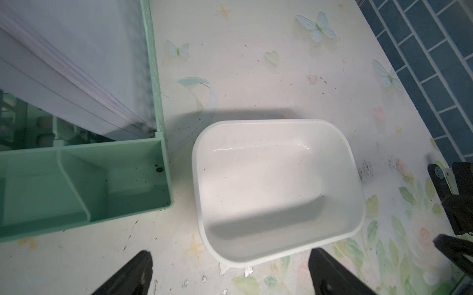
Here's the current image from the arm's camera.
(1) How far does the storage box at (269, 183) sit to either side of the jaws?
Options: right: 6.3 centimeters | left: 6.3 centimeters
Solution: right: 6.3 centimeters
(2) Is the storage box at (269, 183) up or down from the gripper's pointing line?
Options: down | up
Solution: down
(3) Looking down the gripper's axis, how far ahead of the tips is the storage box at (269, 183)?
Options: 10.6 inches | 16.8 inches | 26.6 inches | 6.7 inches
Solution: 6.7 inches
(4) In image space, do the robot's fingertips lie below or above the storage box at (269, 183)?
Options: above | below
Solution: below
